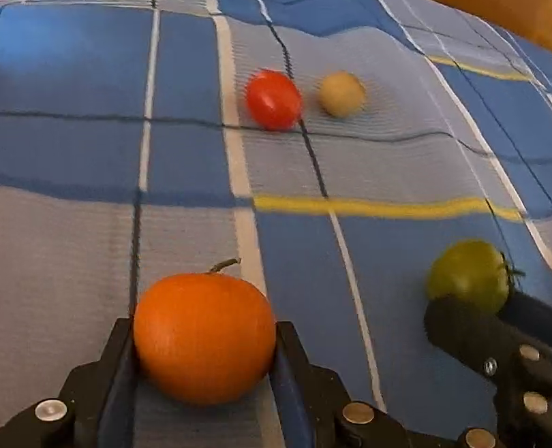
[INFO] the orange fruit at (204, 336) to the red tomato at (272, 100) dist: 12.3 centimetres
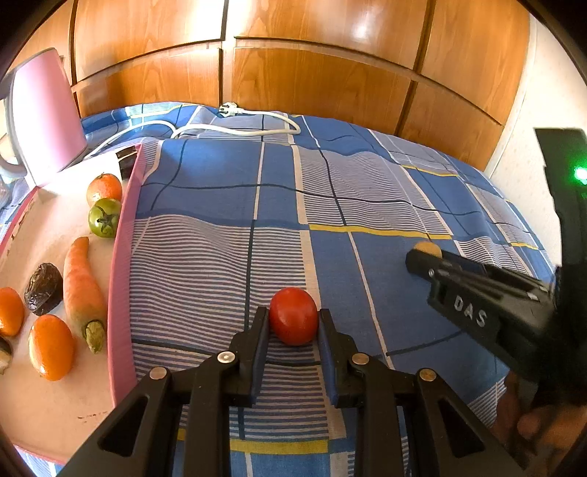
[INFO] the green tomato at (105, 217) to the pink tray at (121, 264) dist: 4.7 centimetres
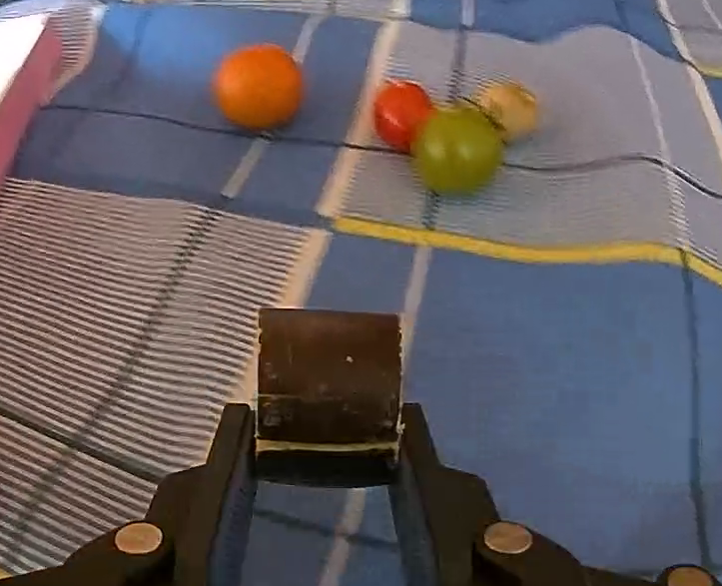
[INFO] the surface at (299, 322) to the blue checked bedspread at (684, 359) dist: 13.0 centimetres
